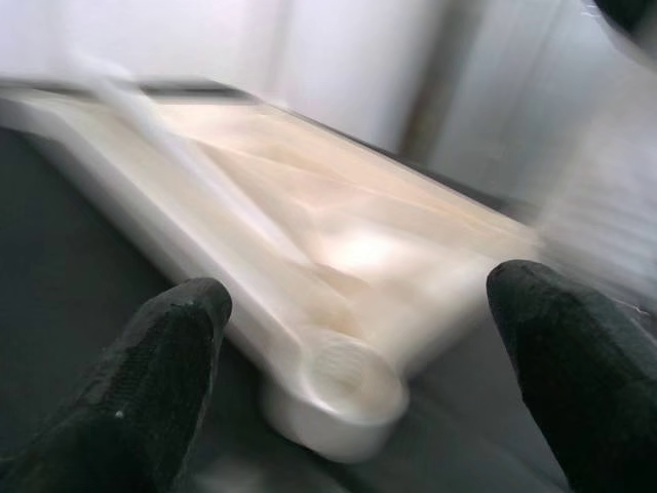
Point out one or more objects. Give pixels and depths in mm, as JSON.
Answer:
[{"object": "corner socket", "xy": [345, 388], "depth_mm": 215}]

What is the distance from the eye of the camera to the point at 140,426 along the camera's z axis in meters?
0.059

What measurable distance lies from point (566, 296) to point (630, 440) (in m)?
0.024

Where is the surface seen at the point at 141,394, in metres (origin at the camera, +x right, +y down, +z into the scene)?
(-0.027, 0.022, 0.061)

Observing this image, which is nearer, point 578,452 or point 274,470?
point 578,452

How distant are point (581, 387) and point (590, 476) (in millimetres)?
13

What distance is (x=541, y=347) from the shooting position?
77 mm

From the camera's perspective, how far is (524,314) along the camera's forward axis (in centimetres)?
8.3

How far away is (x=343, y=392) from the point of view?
0.212m

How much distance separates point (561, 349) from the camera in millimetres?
72

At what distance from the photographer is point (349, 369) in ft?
0.739

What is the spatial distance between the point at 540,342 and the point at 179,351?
65 millimetres

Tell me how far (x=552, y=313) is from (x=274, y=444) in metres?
0.177

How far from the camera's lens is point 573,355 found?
0.226ft

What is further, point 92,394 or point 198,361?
point 198,361

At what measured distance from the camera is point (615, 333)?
65 millimetres

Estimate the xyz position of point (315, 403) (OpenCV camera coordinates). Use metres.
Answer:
(-0.007, 0.077, 0.206)
